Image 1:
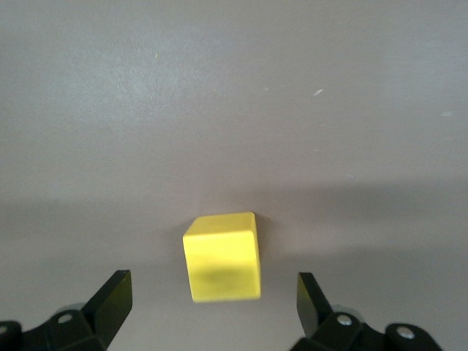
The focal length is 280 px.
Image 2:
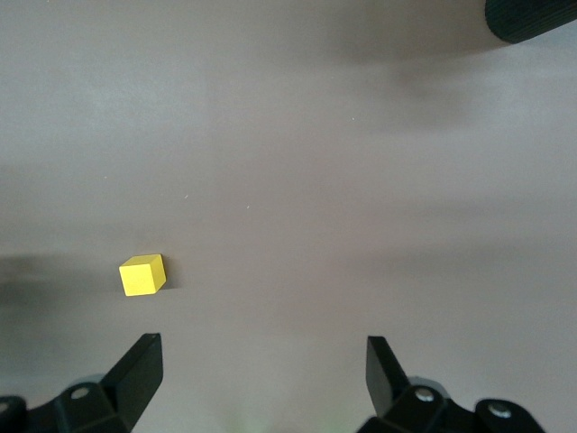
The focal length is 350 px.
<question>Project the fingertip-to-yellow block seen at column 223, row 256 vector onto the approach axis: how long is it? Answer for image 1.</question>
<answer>Measured along the approach axis, the fingertips are short of the yellow block seen at column 223, row 256 by 2.7 cm.</answer>
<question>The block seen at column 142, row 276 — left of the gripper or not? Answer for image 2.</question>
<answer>yep</answer>
